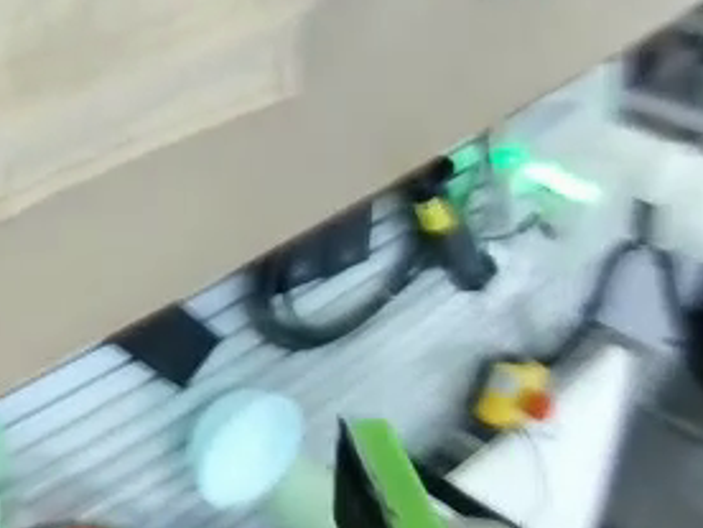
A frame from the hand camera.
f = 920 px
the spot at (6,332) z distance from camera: 47.1 centimetres
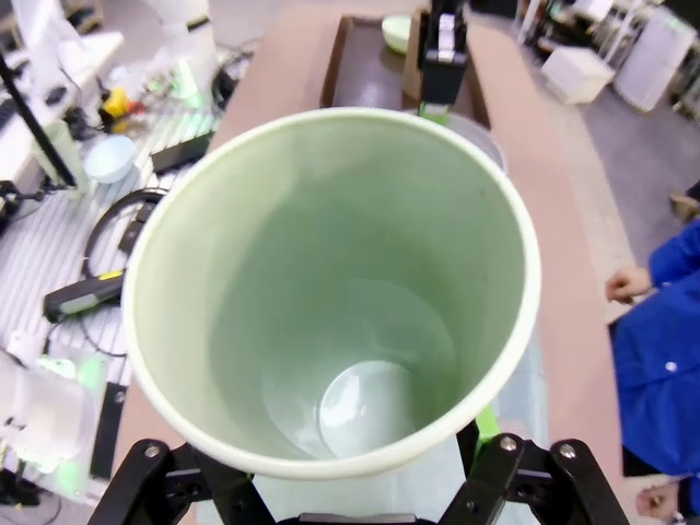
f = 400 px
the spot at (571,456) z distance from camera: 8.5 centimetres
